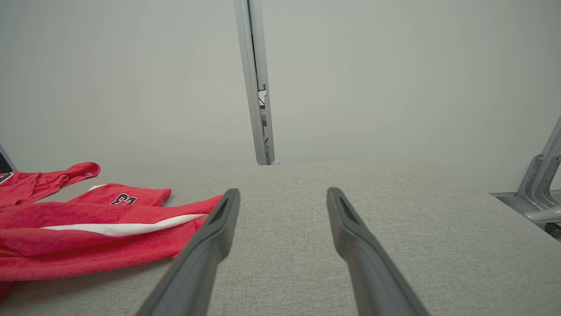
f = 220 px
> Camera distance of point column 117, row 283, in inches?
8.4
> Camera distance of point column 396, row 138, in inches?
28.0
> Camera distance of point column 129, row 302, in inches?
7.7
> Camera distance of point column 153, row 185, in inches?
15.9
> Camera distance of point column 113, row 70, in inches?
25.1
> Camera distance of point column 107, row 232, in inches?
8.8
